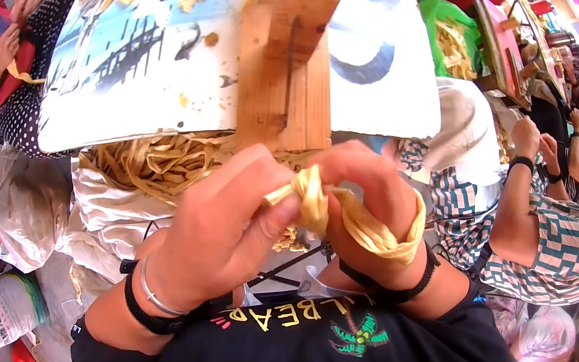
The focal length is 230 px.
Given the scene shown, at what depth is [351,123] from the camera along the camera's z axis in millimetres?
251

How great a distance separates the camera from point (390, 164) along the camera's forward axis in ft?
0.359

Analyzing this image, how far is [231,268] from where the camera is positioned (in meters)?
0.133

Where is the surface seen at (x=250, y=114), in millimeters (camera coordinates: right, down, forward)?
(-34, -60, 201)

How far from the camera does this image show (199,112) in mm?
226

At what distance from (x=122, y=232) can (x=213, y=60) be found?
510 mm

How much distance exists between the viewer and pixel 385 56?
254mm

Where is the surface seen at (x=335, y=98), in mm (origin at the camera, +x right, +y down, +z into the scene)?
(51, -93, 247)

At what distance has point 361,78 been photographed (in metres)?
0.250

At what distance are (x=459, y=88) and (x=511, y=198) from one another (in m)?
0.239

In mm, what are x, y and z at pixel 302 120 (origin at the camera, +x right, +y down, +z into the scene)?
(12, -55, 208)

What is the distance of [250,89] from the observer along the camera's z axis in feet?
0.653

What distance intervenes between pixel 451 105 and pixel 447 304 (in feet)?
1.123

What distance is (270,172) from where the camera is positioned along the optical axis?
12.5 centimetres

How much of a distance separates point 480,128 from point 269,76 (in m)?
0.403

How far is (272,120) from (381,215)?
0.417 feet

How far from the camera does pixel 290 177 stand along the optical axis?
0.433 ft
